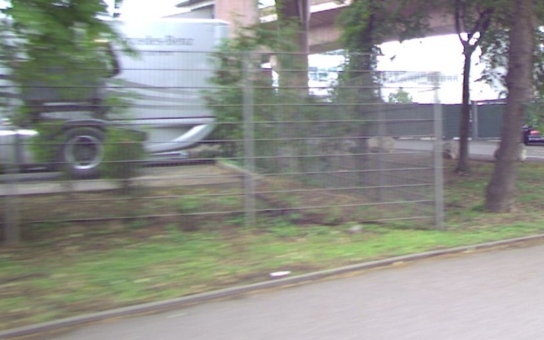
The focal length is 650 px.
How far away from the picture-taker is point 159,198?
797 centimetres

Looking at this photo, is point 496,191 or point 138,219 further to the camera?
point 496,191

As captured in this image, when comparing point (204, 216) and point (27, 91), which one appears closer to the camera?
point (27, 91)

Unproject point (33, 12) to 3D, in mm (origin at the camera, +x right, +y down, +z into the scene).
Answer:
(-1911, -1244, 5554)

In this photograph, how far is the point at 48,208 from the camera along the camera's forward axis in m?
7.56

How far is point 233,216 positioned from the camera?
7.73m

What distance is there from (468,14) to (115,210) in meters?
13.5

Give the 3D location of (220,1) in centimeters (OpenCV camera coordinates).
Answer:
(-218, -709, 2865)

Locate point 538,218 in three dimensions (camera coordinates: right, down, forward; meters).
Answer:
(3.64, 0.65, 8.55)

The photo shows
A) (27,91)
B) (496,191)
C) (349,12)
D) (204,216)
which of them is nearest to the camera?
(27,91)

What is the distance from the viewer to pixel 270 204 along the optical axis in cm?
789

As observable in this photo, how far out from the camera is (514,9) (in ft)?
33.9

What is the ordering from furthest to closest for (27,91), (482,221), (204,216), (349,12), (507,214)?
(349,12), (507,214), (482,221), (204,216), (27,91)

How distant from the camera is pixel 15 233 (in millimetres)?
7436

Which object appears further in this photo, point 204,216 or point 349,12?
point 349,12

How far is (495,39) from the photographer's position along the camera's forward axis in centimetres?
1396

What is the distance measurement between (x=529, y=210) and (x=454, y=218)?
66.5 inches

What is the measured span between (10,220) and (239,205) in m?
2.40

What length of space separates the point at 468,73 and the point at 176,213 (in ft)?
39.2

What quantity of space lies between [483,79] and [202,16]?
7772 mm

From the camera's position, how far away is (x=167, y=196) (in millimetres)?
8043

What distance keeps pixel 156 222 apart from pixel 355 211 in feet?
7.66

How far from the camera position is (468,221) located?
29.8 ft
